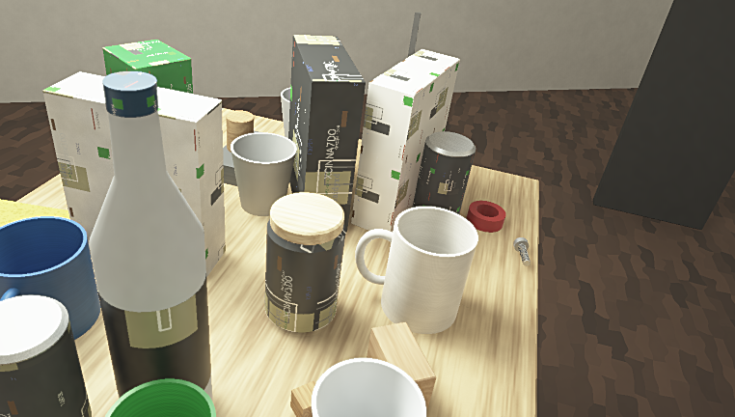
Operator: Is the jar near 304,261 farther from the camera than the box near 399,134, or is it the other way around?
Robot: The box.
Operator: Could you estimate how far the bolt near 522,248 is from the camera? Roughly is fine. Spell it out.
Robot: Seven hundred thirty-one millimetres.
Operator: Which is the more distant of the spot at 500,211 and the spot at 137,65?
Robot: The spot at 500,211.
